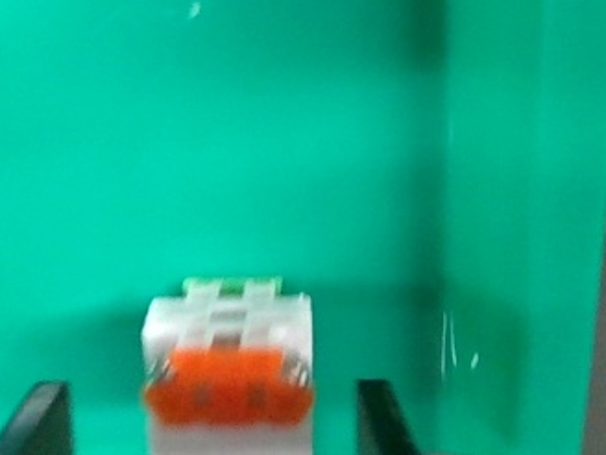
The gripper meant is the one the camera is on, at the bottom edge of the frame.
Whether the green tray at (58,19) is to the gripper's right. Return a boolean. false
